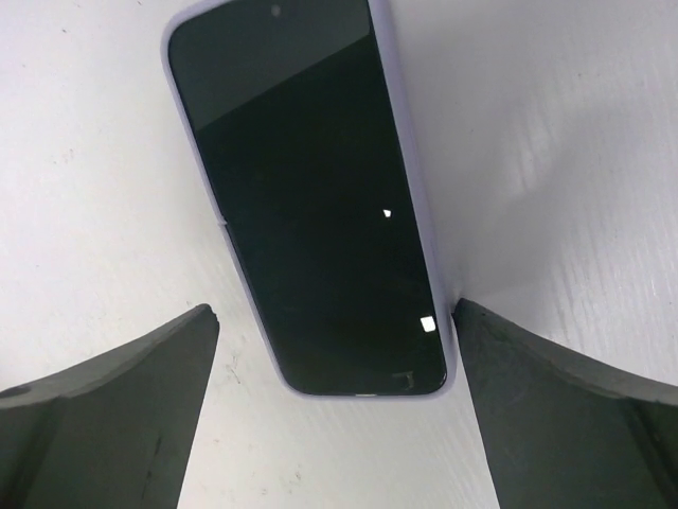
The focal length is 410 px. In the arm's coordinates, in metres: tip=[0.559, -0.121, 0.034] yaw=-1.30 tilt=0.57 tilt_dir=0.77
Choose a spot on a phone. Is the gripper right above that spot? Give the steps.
Phone: at (288, 98)
Where the gripper would land: (341, 300)
Gap right in the image ~ -0.017 m
Gap up in the image ~ 0.071 m
Image right, in the arm's axes = (cos(yaw), sin(yaw)) = (cos(-1.30), sin(-1.30)) = (0.267, -0.964)
Image up, in the arm's axes = (-sin(yaw), cos(yaw)) = (0.964, 0.267)
Move = gap right * image right + gap up * image up = -0.017 * (0.267, -0.964) + 0.071 * (0.964, 0.267) = (0.064, 0.035) m
Target = tip + move = (0.559, -0.121) + (0.064, 0.035) = (0.623, -0.086) m
Length of the move = sqrt(0.064**2 + 0.035**2) = 0.073 m
Lined up (within 0.02 m)? 0.073 >= 0.02, so no
